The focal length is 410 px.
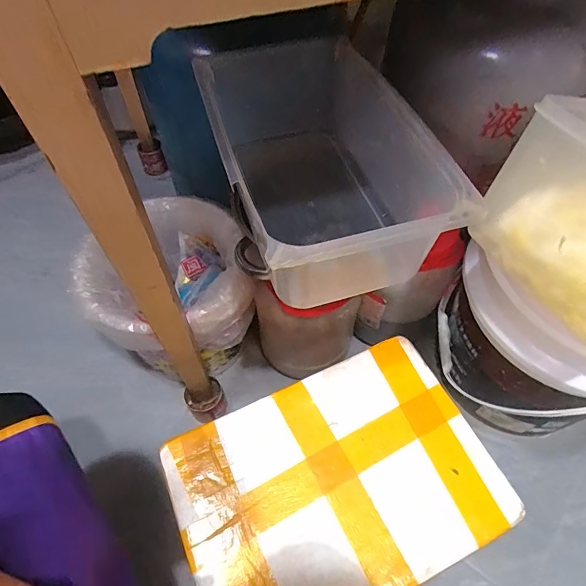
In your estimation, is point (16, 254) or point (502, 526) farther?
point (16, 254)

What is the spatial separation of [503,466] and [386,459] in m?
0.336

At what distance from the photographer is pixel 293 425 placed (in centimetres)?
52.1

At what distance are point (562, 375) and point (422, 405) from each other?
165 millimetres

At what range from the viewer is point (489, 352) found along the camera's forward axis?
1.945ft

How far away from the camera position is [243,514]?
47.3cm

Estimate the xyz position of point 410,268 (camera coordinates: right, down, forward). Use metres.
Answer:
(0.120, -0.025, 0.419)

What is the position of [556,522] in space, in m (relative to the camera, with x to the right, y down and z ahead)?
(0.423, 0.369, 0.658)

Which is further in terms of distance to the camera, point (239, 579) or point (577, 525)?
point (577, 525)

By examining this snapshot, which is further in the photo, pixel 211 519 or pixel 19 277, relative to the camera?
pixel 19 277

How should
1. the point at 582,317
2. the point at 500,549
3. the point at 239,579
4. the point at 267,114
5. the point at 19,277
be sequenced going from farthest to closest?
the point at 19,277 → the point at 500,549 → the point at 267,114 → the point at 239,579 → the point at 582,317

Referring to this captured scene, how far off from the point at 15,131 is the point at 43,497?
98.2cm

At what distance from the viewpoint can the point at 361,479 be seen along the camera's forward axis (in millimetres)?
483

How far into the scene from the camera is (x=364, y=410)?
52.8 cm

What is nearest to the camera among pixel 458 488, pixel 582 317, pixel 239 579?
pixel 582 317

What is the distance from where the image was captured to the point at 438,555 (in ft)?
1.476

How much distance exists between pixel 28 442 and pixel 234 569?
250 millimetres

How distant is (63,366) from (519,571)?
874 mm

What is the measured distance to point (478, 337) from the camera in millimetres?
611

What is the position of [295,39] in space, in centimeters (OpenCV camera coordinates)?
(0.3, -30.9, 50.1)

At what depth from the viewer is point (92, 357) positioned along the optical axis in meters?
0.831

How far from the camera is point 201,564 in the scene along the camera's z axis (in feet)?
1.455

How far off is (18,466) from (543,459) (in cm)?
77.7
